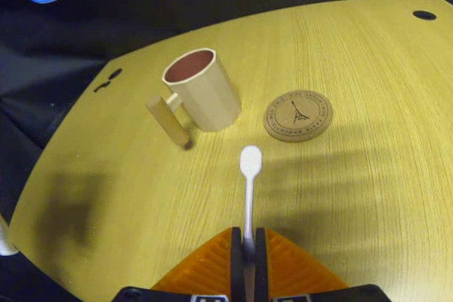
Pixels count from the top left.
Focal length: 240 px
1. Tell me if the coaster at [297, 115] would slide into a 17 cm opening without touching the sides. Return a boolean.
True
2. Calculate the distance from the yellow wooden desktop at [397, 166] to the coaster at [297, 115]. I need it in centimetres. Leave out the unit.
14.6
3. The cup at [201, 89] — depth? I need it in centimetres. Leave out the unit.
28.5
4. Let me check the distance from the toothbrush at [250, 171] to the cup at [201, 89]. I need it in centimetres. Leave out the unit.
16.3
